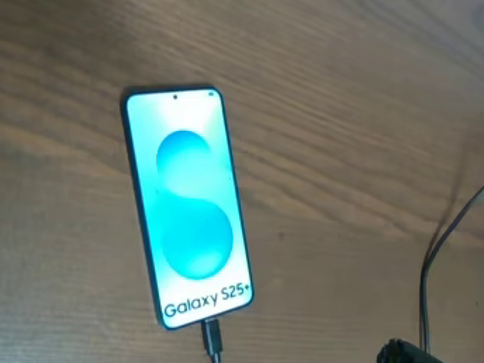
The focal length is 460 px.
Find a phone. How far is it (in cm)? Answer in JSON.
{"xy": [175, 120], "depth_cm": 30.7}
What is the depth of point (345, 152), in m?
0.40
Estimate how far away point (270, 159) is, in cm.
35.5
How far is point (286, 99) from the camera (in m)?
0.36
